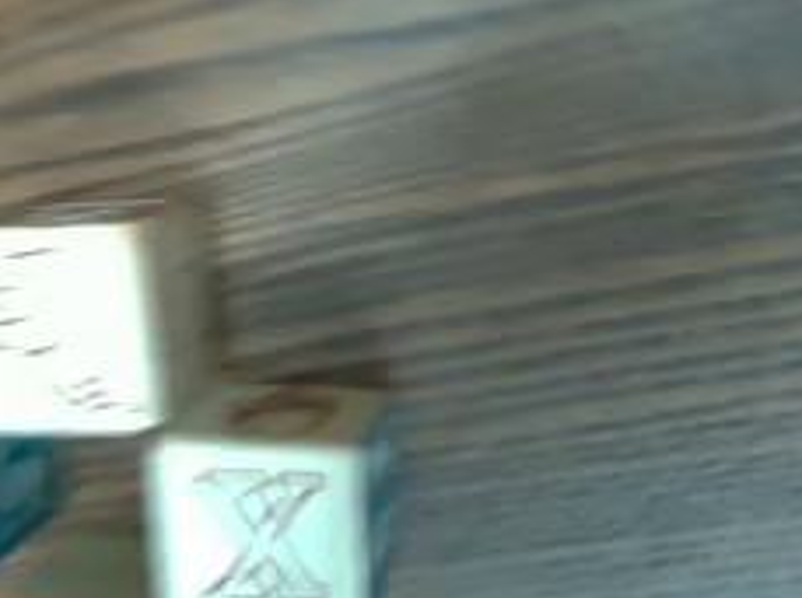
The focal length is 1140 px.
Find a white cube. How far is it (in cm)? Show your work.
Pixel: (75, 288)
Edges: (70, 208), (78, 431)
Apparent span = √((78 − 70)² + (431 − 208)²) = 223 px
Physical span ≈ 3.3 cm
Depth = focal length × physical span / apparent span = 1140 × 3.3 / 223 = 16.9 cm
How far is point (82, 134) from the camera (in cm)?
19.0
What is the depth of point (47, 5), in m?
0.187
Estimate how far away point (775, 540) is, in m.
0.181
